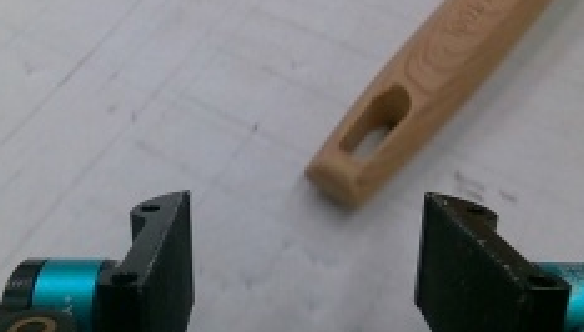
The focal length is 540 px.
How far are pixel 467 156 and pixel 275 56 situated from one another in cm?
6.1

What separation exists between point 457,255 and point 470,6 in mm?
87

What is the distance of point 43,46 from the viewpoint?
16.1cm

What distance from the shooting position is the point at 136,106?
0.149 m

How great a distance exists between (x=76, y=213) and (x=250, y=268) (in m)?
0.046

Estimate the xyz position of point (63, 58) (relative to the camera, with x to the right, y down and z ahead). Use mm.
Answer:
(-68, -32, 158)

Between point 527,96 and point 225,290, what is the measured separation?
99 millimetres

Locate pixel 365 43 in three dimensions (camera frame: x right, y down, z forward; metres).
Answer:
(0.021, -0.036, 0.165)

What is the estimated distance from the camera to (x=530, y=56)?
16.4 cm

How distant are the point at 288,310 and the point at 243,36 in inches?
3.38

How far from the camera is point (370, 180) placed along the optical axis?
0.127 m

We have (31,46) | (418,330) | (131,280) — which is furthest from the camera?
(31,46)

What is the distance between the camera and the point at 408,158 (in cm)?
13.4

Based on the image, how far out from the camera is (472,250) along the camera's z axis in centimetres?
8.0

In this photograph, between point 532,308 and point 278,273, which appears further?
point 278,273

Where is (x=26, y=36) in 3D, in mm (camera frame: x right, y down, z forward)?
(-81, -40, 163)

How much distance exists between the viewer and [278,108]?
0.150 m

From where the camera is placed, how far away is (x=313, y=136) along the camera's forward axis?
0.146 meters

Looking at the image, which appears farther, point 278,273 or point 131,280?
point 278,273

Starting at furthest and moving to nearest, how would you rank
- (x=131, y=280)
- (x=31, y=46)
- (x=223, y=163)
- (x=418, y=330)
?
(x=31, y=46)
(x=223, y=163)
(x=418, y=330)
(x=131, y=280)

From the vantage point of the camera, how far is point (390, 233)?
5.14 inches

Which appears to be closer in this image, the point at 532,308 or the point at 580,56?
the point at 532,308
